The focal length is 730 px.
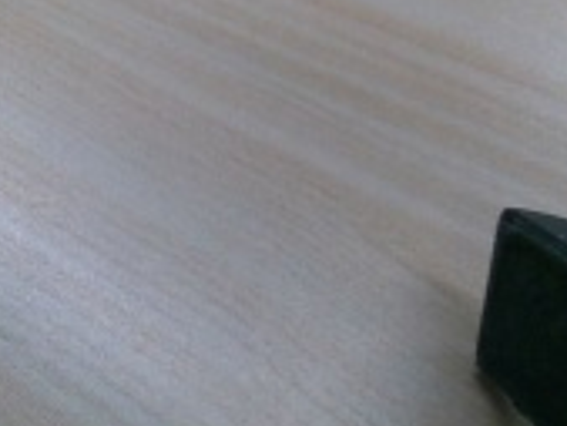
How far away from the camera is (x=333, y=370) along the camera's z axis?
0.106 m

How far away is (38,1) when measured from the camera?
0.129 m

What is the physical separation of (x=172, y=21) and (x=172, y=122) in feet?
0.073

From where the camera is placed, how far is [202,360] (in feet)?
0.339

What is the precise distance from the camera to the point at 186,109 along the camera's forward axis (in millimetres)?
123

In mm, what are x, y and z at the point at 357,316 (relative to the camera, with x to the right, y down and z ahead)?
(10, 15, 111)

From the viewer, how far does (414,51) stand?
0.137 meters

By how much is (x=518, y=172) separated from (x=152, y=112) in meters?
0.060

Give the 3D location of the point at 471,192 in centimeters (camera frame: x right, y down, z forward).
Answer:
(2.9, -0.3, 12.5)

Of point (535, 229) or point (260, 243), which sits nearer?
point (535, 229)

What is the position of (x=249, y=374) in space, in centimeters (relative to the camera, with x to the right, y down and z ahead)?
(-0.5, 2.3, 10.4)

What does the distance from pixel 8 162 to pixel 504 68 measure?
0.289 feet

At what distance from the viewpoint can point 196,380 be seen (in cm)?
10.2

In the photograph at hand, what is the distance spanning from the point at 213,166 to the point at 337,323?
0.032m

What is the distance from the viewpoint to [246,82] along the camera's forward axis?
0.128m

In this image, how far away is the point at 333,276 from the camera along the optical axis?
0.113 metres

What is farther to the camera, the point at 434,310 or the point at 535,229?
the point at 434,310

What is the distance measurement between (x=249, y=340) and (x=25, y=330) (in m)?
0.032

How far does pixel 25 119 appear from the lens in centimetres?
11.7

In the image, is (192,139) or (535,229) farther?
(192,139)

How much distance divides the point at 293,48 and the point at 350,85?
0.040 ft
